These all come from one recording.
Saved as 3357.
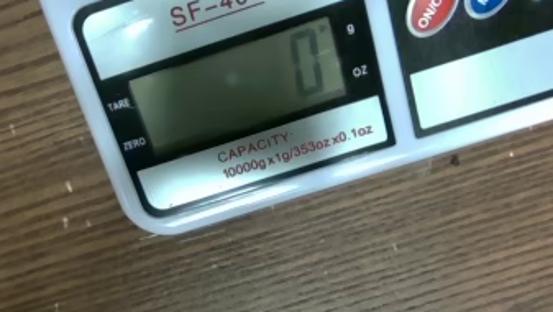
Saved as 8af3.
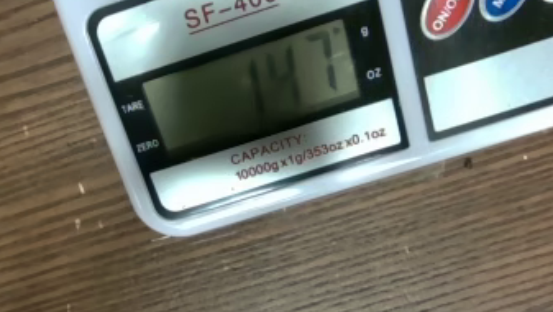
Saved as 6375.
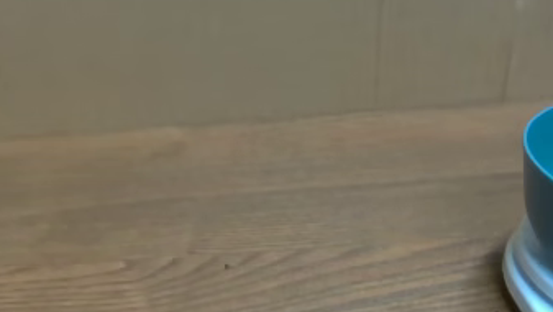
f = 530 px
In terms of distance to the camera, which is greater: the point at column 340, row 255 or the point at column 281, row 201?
The point at column 281, row 201 is the farther one.
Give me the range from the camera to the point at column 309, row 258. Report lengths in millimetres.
Depth: 387 mm.
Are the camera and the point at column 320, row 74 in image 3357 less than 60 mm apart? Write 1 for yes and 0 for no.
0
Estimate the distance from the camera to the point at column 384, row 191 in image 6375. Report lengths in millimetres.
About 469 mm from the camera.
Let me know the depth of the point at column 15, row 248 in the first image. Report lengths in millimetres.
152 mm.
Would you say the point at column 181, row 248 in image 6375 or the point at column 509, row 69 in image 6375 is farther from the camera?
The point at column 509, row 69 in image 6375 is the more distant one.
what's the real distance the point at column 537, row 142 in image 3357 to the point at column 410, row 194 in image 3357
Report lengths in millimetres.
~39 mm
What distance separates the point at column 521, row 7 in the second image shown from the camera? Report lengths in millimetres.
138 mm, roughly.
